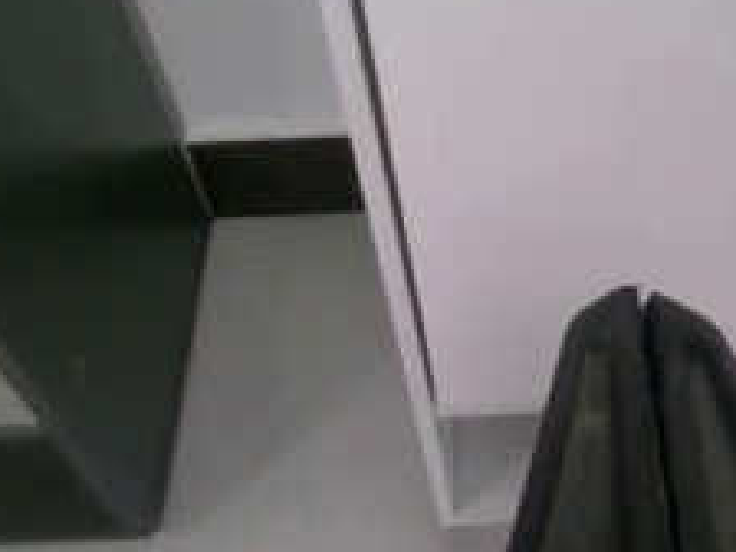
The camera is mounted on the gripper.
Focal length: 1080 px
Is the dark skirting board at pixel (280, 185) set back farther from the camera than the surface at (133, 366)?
Yes.
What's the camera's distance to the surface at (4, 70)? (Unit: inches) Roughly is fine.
Looks like 20 in.
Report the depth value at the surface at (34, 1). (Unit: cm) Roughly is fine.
53 cm or so.
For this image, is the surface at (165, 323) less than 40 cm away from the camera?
No.
